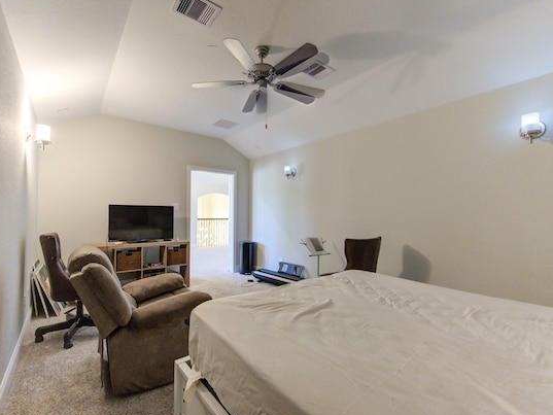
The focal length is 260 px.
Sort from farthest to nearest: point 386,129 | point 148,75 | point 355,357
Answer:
1. point 386,129
2. point 148,75
3. point 355,357

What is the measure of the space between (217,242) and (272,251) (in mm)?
3423

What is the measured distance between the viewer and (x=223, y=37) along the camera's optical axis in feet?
7.73

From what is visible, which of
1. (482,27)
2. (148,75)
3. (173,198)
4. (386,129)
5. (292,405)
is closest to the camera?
(292,405)

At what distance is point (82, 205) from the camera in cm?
392

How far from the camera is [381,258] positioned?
12.0 ft

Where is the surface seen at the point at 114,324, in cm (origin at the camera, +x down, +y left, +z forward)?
(78, 107, 169)

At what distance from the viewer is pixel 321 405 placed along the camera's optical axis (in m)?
0.74

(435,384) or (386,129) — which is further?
(386,129)

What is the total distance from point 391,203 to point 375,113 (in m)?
1.21

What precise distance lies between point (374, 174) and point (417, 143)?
0.66 metres

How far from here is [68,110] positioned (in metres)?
3.44

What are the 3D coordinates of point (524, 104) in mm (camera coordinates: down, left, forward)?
(-953, -2293, 2583)

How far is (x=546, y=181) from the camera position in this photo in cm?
247

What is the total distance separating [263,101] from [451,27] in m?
1.73

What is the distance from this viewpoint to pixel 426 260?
10.5 ft

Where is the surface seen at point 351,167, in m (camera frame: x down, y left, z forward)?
(-0.60, -1.12, 4.07)

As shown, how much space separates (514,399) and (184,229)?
4.85m

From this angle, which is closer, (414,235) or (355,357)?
(355,357)

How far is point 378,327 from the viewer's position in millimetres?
1249

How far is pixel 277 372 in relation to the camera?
887 millimetres

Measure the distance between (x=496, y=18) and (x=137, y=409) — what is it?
3856 mm
